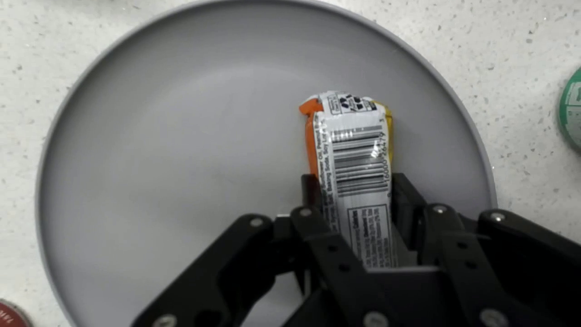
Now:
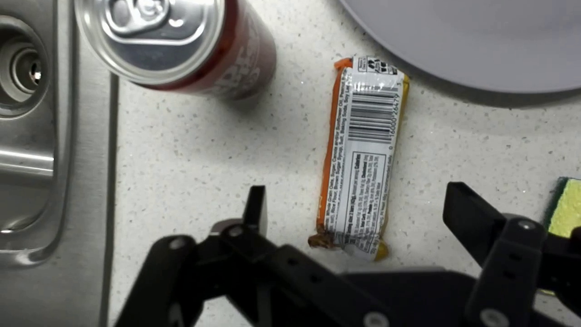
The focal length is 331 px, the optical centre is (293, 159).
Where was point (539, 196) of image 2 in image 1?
out of view
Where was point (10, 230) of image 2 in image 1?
out of view
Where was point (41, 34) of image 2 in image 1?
out of view
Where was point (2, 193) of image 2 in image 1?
out of view
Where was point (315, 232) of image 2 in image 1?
out of view
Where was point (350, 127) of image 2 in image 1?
moved
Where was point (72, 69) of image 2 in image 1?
out of view
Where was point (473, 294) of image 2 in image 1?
on the gripper
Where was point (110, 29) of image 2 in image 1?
out of view
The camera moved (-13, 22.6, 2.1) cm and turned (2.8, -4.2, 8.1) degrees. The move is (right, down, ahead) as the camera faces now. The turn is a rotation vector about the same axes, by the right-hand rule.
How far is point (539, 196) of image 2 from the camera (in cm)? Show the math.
Match in image 1: out of view, so can't triangulate
Depth by eye ≈ 20.8 cm
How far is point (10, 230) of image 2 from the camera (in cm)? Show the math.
Match in image 1: out of view, so can't triangulate
Depth by eye ≈ 26.1 cm
